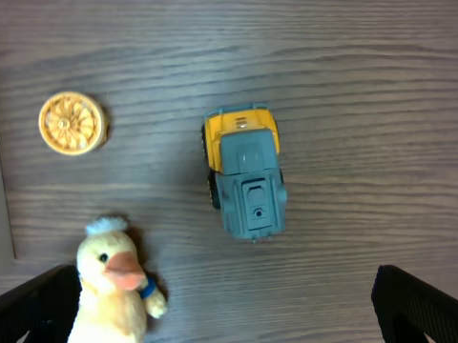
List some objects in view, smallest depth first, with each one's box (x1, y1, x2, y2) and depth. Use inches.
- toy truck: [202, 104, 287, 241]; 8.6 in
- yellow duck plush toy: [68, 217, 167, 343]; 9.9 in

